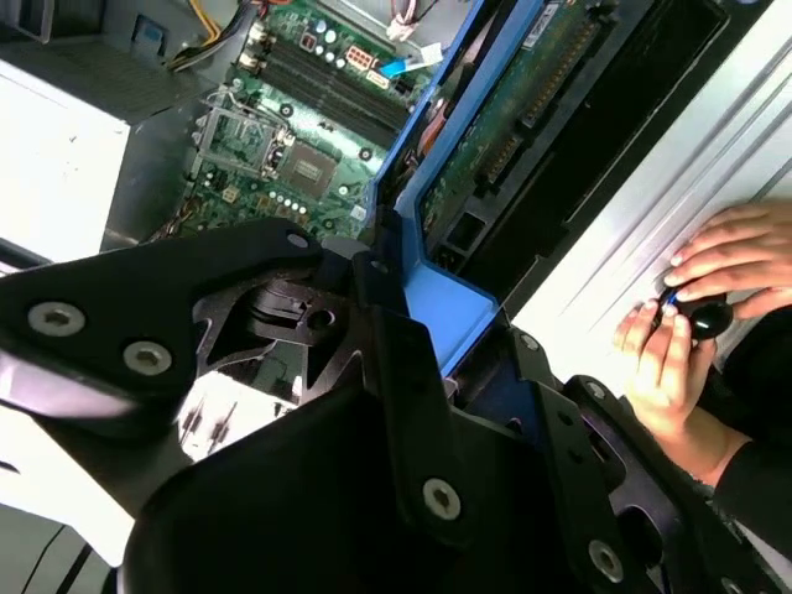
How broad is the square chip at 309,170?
The square chip at 309,170: about 4.2cm.
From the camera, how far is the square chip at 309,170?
Depth: 43.1cm.
